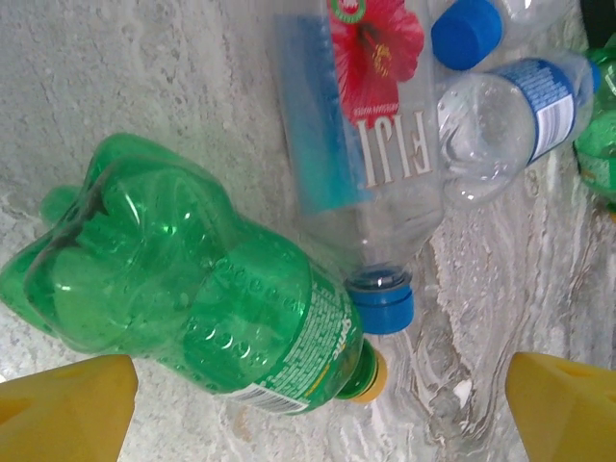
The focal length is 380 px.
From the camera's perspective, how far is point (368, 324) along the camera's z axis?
0.169 meters

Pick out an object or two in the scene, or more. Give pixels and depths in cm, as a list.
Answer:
- counter (144, 87): 14.4 cm
- green bottle (192, 298): 10.0 cm

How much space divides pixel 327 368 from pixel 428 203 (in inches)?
2.90

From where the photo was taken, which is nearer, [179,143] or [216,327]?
[216,327]

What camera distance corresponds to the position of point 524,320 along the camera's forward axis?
296mm

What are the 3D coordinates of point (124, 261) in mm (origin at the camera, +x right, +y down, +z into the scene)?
(-45, 7, 89)

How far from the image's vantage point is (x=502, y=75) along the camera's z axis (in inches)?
6.97

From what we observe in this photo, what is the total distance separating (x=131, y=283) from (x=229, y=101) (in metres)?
0.098

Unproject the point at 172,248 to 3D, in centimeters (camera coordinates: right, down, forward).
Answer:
(-3.5, 0.4, 9.5)

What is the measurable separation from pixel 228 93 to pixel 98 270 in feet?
0.329

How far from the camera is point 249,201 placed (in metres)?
0.171

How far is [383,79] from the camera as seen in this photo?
13.2 cm

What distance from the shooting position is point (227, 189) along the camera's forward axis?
165 mm

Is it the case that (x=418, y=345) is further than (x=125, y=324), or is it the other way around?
(x=418, y=345)

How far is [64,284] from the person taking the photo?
85 mm

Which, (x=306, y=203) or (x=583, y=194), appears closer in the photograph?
(x=306, y=203)

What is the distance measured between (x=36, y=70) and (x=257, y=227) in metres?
0.093

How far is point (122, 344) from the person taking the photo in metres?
0.095
